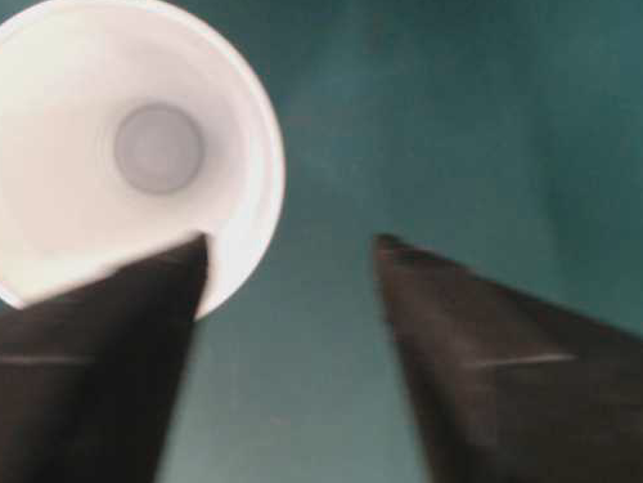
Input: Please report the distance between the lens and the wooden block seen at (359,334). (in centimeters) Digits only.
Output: not in frame
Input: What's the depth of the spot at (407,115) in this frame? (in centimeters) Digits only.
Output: 26.7
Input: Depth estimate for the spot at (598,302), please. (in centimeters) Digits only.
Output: 28.4
